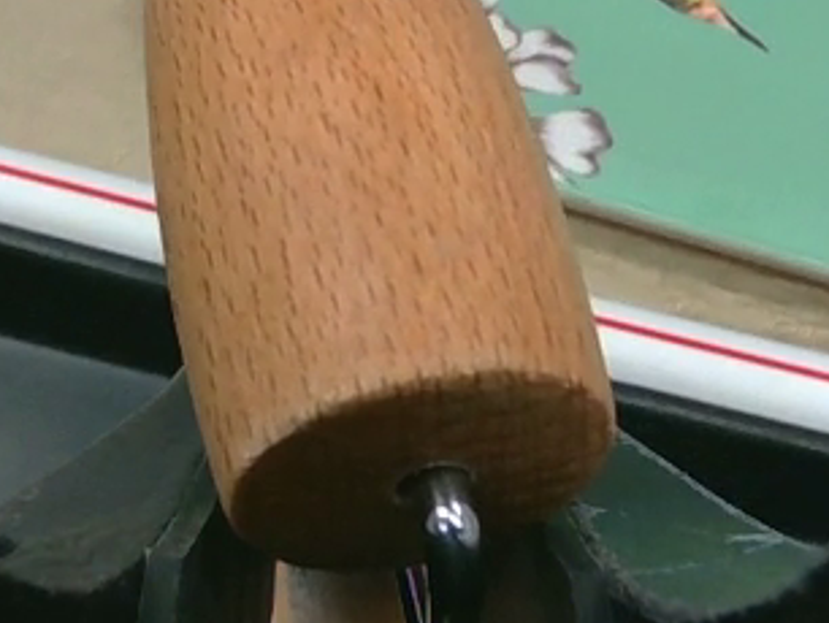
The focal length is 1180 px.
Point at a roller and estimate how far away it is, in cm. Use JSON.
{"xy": [394, 364], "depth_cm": 7.5}
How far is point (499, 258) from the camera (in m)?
0.080
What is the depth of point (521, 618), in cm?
8.5
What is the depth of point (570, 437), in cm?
8.1
